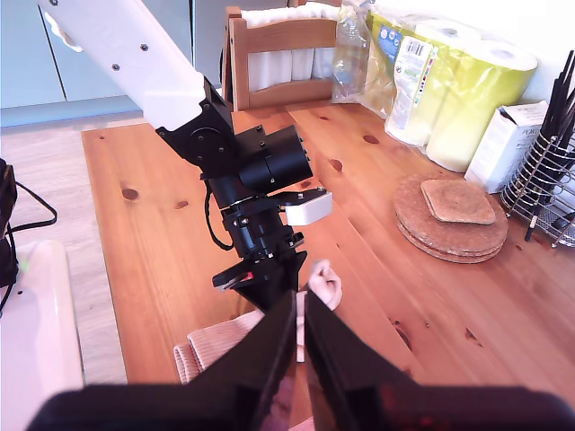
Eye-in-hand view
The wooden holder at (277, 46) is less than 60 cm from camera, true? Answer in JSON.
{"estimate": false}
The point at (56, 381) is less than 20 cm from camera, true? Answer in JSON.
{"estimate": false}
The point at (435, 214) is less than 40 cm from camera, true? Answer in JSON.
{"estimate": false}
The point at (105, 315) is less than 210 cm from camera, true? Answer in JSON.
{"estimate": true}
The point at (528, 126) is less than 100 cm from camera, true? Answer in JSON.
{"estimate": true}
